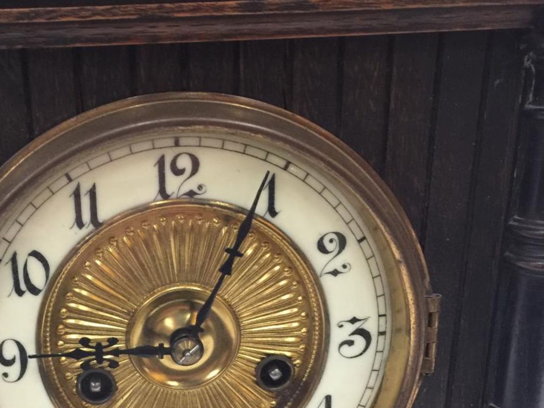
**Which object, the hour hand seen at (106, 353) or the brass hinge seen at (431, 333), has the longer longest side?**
hour hand

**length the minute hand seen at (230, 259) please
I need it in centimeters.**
5.8

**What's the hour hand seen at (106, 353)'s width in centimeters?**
0.9

